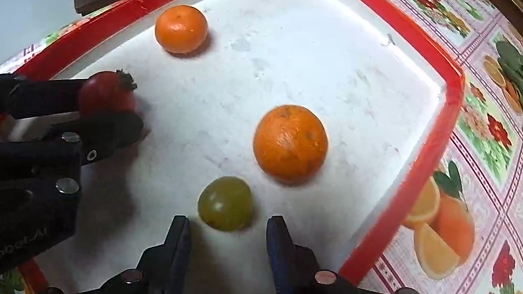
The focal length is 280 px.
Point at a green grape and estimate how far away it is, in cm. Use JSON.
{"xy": [225, 204], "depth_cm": 11.7}
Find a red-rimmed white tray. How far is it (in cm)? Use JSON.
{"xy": [452, 103], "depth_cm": 15.1}
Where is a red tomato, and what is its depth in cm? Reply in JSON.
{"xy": [106, 94], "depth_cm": 12.6}
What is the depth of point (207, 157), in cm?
14.6
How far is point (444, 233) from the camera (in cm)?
13.4
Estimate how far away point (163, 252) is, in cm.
9.4
